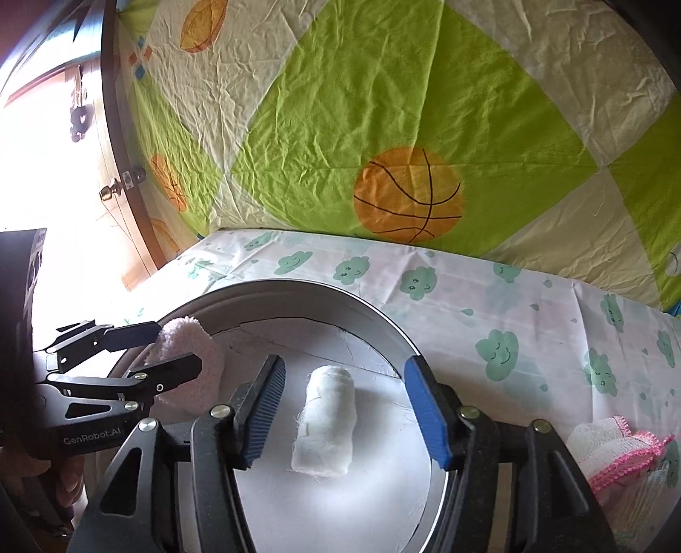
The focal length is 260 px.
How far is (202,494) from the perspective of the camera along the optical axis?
0.041m

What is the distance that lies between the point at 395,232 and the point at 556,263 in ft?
0.787

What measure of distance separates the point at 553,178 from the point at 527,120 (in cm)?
7.3

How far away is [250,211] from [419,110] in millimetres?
341

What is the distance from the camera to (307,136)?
0.297 metres

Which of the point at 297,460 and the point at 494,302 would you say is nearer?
the point at 297,460

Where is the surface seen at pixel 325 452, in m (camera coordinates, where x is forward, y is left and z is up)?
(0.132, 0.010, -0.093)

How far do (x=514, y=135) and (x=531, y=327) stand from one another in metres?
0.202

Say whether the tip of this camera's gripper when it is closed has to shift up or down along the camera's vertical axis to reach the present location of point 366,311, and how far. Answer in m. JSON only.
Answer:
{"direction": "up", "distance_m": 0.024}

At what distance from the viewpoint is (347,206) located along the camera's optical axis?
35.1cm

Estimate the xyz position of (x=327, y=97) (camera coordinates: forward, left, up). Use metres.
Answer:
(0.250, 0.020, 0.235)

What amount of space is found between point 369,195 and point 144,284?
446 millimetres

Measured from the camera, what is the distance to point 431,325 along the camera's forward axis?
0.819ft

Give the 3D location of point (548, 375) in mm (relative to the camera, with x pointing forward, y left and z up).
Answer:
(174, -185, -75)

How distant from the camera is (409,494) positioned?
0.122 metres

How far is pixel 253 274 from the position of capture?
1.220 ft

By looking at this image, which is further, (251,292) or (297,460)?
(251,292)

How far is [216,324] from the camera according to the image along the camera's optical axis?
244 mm

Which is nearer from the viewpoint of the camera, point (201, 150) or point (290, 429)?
point (290, 429)

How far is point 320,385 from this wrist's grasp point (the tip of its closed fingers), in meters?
0.050

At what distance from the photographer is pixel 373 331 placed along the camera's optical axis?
0.637ft

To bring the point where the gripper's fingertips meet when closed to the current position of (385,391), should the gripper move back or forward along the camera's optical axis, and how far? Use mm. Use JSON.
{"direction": "forward", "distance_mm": 59}

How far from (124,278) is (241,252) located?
3.507 feet

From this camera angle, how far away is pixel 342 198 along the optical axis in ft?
1.129

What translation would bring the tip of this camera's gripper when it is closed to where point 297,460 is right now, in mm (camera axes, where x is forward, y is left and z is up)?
(3, 29, -64)

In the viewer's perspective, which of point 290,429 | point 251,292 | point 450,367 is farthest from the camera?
point 251,292

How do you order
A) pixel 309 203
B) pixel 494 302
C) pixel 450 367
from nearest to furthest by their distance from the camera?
pixel 450 367
pixel 494 302
pixel 309 203
